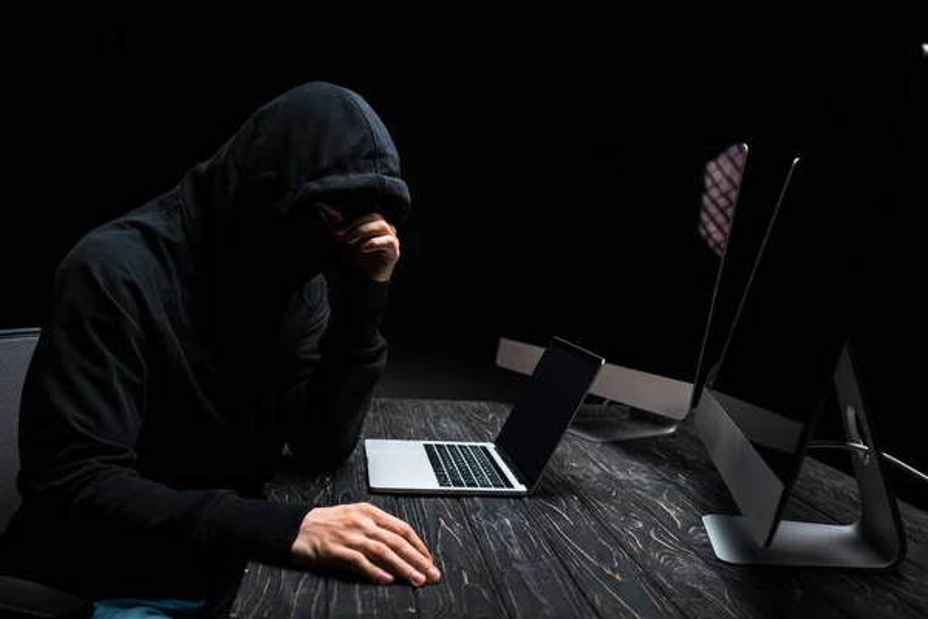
**So how long's the laptop at pixel <509, 446>?
1: 0.09 meters 2: 0.14 meters 3: 0.35 meters 4: 0.22 meters**
3

**Say which is nearer to the lens: the laptop keyboard or the second computer monitor at pixel <627, 268>.
1: the laptop keyboard 2: the second computer monitor**
1

**nearer the camera? the monitor stand at pixel <829, 539> or the laptop at pixel <509, 446>
1: the monitor stand 2: the laptop**
1

